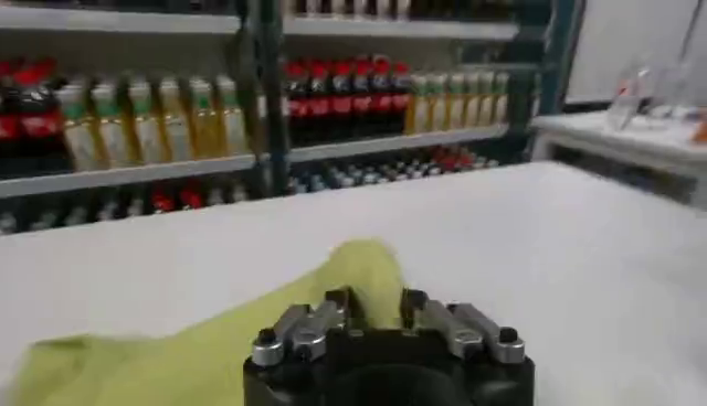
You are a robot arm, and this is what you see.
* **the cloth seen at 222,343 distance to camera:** 0.30 m
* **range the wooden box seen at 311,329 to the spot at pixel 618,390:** not in this picture
